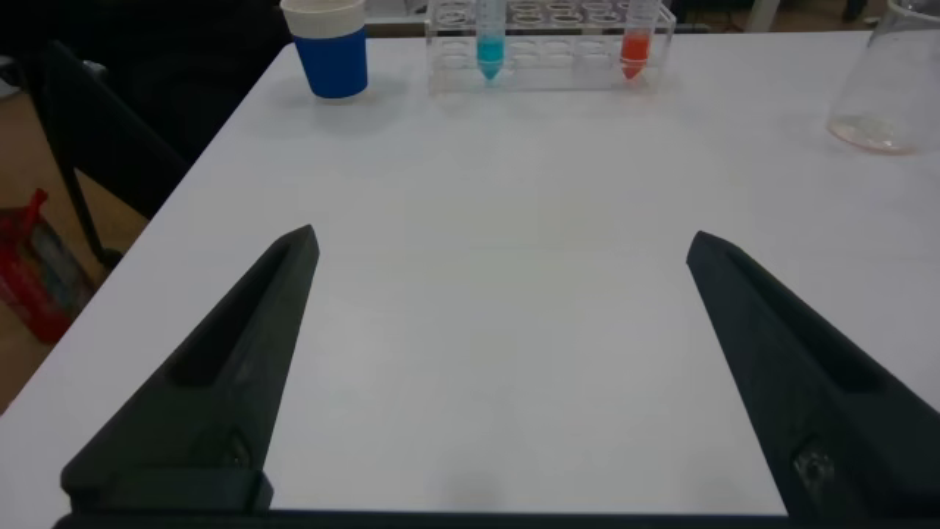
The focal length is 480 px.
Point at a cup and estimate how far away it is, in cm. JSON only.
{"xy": [317, 38], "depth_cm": 43.0}
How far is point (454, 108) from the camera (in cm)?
47.0
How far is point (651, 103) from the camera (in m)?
0.473
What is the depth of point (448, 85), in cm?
50.6
